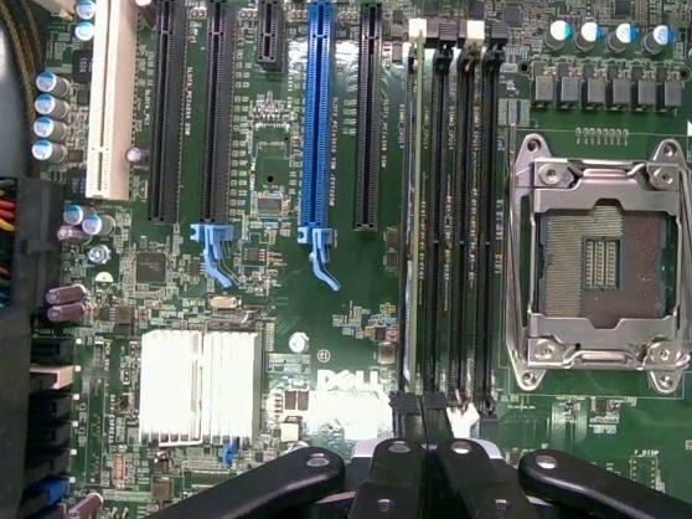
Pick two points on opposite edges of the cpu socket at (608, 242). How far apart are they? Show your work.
Actual size ≈ 8.4 cm
Edges: (606, 369), (610, 162)
Size in pixels = √((610 − 606)² + (369 − 162)²) = 207 px
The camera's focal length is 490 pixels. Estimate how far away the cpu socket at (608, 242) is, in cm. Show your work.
Depth = focal length × actual size / size in pixels = 490 × 8.4 / 207 = 19.9 cm
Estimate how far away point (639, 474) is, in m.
0.20
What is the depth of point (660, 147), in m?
0.20
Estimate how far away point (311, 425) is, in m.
0.20
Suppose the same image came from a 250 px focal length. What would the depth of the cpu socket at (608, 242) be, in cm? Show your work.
Depth = focal length × actual size / size in pixels = 250 × 8.4 / 207 = 10.1 cm
